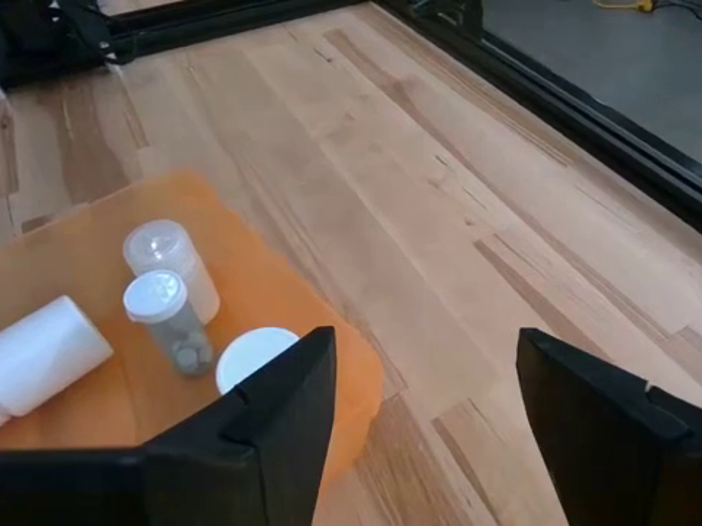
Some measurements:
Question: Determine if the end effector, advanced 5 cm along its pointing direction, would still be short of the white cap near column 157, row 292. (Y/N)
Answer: Y

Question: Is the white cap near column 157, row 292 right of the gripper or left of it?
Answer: left

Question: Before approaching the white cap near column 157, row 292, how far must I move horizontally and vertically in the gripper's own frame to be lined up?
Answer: 11.6 cm to the left and 3.2 cm down

